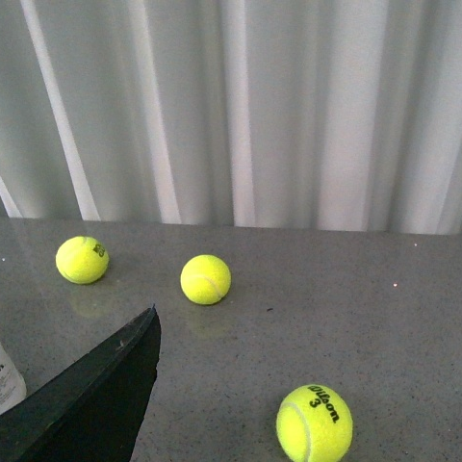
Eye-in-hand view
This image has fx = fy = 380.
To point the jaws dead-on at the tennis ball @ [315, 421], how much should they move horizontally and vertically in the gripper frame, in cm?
Go 1.8 centimetres right and 22.0 centimetres down.
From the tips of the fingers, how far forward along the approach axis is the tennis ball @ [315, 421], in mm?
That'd be 120 millimetres.
